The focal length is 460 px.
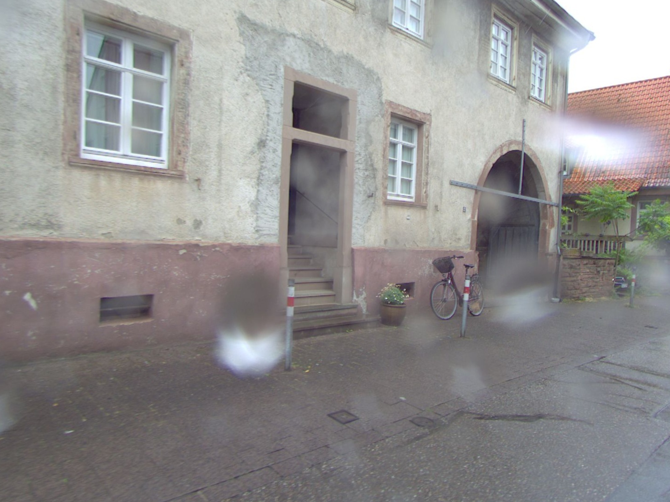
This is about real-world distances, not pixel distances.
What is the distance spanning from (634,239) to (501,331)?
16822 millimetres

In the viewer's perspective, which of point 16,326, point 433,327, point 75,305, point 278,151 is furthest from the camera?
point 433,327

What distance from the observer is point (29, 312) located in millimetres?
4388

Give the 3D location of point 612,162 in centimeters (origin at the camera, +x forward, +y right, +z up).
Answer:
(2168, 1284, 396)

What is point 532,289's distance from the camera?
1273 cm

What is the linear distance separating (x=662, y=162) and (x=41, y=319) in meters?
23.8

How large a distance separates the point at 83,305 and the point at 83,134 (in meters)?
1.91

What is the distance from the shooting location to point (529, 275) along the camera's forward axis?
13176mm

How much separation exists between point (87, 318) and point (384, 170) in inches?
207

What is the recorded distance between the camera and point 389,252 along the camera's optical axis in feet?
26.8

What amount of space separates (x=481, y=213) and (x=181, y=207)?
10.8 m

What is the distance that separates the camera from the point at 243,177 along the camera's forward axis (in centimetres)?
606

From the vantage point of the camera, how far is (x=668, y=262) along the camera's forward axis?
1761 centimetres

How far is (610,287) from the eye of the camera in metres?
15.1

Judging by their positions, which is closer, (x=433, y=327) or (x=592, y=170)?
(x=433, y=327)

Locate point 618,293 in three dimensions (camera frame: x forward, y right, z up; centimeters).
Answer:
(1506, 914, -133)

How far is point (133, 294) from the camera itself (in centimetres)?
530

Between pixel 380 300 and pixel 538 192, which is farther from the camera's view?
pixel 538 192

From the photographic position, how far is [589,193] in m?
16.3

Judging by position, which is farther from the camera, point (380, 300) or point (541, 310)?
point (541, 310)

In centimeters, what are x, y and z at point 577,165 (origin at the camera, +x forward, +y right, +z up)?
(2266, 1179, 398)

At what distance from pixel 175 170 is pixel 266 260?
1664 mm

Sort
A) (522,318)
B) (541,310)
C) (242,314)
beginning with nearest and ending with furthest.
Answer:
1. (242,314)
2. (522,318)
3. (541,310)
